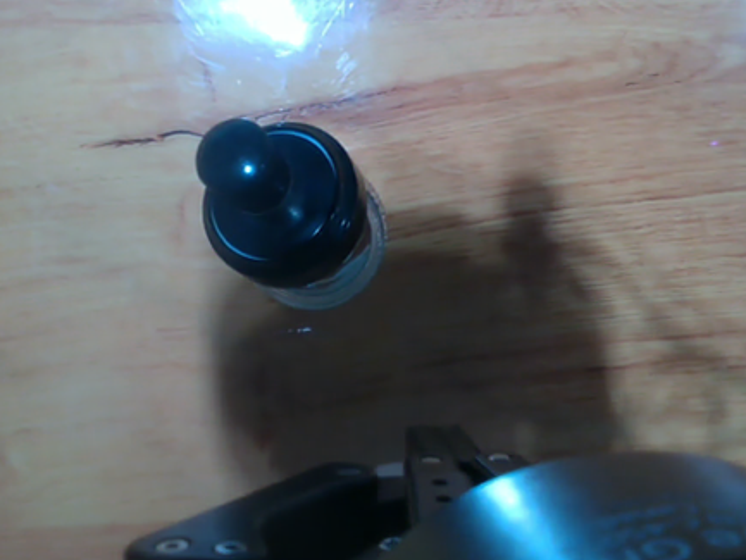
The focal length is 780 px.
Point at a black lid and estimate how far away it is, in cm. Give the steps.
Position in the image: (285, 204)
Edges: (281, 124), (281, 286)
Size in pixels = 286 - 124 = 162 px
Physical size: about 6.2 cm
Depth = focal length * physical size / size in pixels = 780 * 6.2 / 162 = 29.9 cm
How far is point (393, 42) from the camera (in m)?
0.395
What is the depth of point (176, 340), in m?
0.427
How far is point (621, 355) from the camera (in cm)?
43.6
